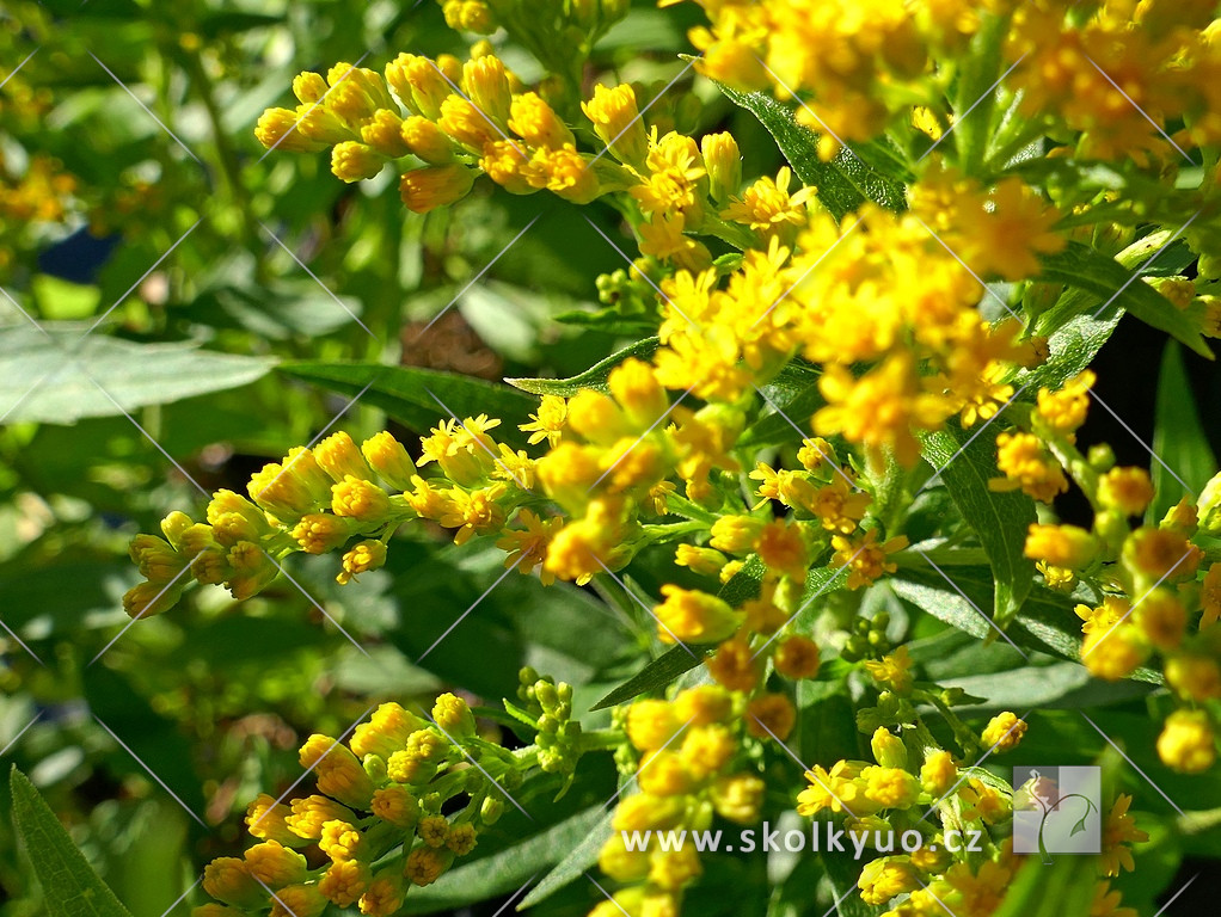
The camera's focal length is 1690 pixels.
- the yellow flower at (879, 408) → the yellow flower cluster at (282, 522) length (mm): 68
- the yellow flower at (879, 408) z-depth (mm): 130
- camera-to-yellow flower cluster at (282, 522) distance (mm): 170
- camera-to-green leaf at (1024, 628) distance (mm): 167
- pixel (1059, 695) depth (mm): 181
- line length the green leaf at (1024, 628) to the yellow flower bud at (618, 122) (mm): 64
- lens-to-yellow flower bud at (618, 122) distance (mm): 165
